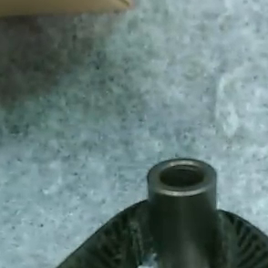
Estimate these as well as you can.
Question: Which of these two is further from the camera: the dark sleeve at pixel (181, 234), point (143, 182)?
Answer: point (143, 182)

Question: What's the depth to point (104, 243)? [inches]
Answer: 4.2 inches

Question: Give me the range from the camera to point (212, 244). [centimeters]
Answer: 11.4 centimeters

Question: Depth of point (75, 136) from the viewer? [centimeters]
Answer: 15.4 centimeters

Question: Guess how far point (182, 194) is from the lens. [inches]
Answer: 4.1 inches

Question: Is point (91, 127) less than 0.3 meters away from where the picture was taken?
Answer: yes

